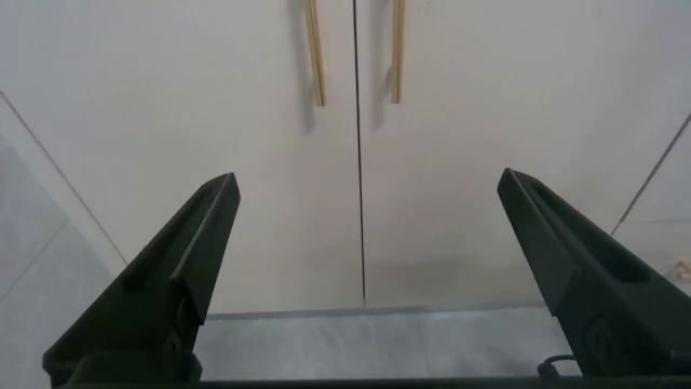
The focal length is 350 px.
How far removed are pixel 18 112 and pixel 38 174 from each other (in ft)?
0.311

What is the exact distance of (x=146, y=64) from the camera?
1.159 feet

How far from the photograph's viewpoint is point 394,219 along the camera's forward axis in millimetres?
523

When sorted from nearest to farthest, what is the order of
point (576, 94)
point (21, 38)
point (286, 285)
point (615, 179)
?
1. point (21, 38)
2. point (576, 94)
3. point (615, 179)
4. point (286, 285)

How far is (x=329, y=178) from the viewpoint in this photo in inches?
18.25

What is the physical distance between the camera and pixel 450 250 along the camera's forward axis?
57.5 centimetres

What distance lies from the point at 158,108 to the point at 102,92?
2.26 inches

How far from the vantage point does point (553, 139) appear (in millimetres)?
428

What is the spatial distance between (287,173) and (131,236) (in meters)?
0.277

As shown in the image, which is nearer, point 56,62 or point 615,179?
point 56,62

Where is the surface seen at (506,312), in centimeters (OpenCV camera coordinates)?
(38.1, 26.5, 80.2)

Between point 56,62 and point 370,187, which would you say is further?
point 370,187

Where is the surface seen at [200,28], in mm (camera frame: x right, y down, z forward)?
(-136, -162, 331)

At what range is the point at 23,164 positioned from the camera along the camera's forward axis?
0.436m

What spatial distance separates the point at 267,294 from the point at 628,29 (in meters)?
0.631

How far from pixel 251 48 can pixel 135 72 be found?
0.126 metres

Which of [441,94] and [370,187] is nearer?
[441,94]

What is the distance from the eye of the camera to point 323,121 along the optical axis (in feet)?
1.326

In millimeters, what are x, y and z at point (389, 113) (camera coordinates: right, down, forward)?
(53, -97, 399)

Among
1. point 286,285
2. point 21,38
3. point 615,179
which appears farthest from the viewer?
point 286,285

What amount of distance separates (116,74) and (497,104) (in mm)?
413

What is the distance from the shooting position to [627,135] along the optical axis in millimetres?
427

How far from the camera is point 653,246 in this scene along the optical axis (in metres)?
0.582
